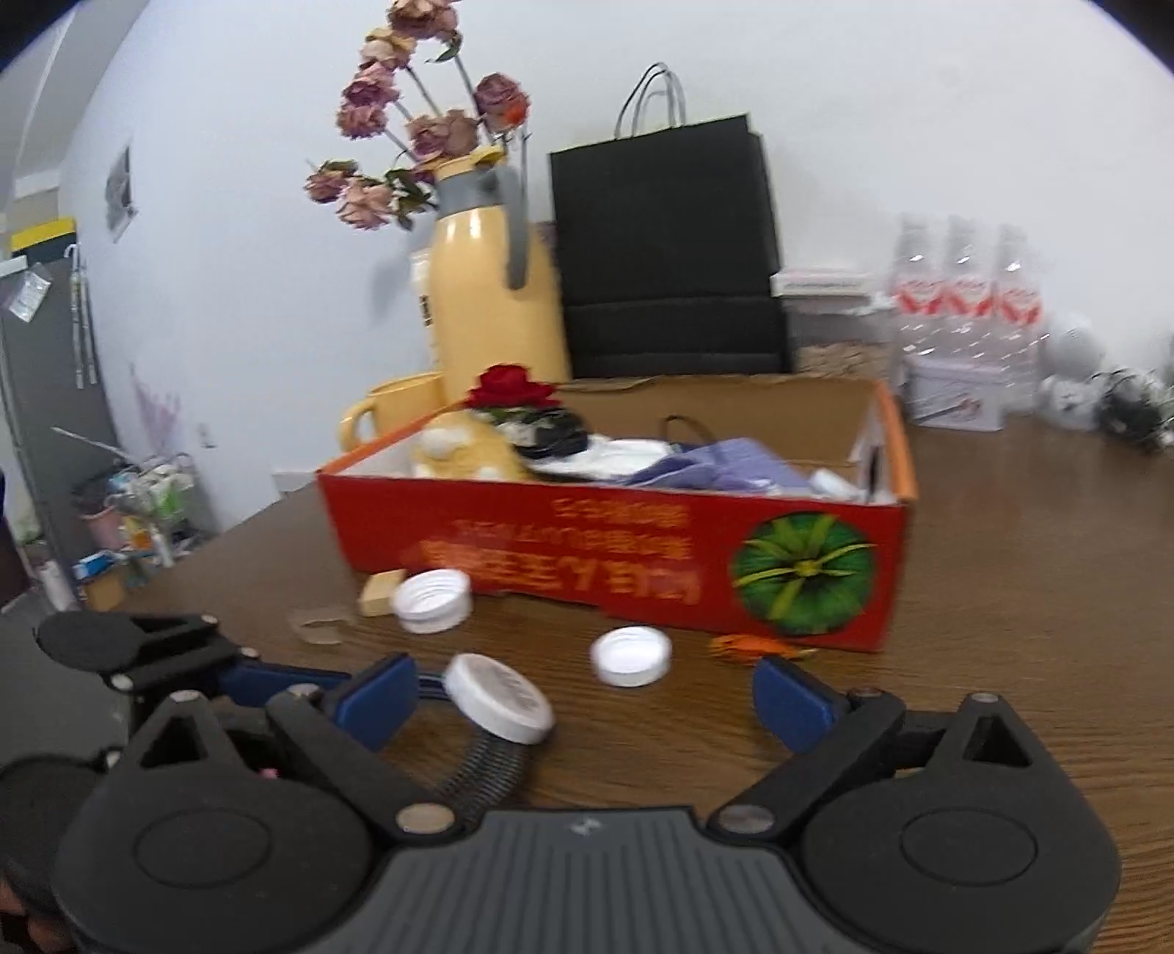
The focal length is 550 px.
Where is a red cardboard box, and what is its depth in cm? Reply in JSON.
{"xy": [797, 568], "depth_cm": 20.4}
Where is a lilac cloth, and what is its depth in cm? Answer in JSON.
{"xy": [703, 465], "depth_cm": 26.1}
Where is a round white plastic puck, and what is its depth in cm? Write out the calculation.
Position in the image: (629, 657)
Opposite edges: (591, 656), (671, 656)
Apparent size = 671 - 591 = 80 px
Physical size: about 3.3 cm
Distance = focal length * physical size / apparent size = 550 * 3.3 / 80 = 22.7 cm
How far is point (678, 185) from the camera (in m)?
0.49
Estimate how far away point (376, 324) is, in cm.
89.7
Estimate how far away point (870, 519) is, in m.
0.18
